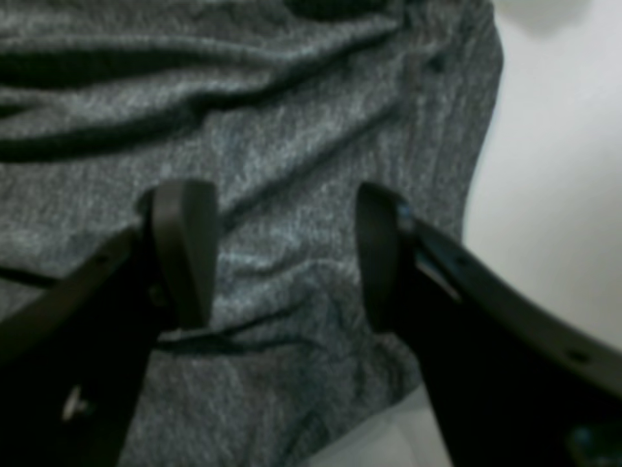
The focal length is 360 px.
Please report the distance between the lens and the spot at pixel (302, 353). Roughly 16.2cm
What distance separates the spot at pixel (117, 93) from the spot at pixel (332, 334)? Roughly 15.6cm
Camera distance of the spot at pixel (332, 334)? Roughly 16.4cm
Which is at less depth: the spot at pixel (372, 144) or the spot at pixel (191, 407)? The spot at pixel (191, 407)
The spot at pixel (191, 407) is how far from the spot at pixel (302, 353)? Roughly 5.5cm
